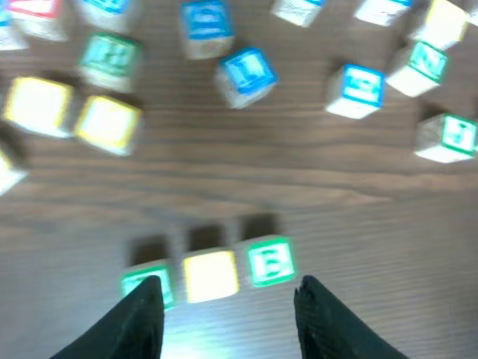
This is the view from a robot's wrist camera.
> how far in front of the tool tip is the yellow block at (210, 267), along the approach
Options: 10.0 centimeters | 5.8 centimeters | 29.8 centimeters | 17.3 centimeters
10.0 centimeters
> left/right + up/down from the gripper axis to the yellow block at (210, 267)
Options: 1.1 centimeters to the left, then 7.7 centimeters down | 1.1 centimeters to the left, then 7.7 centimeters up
1.1 centimeters to the left, then 7.7 centimeters down
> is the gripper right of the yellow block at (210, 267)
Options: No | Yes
Yes
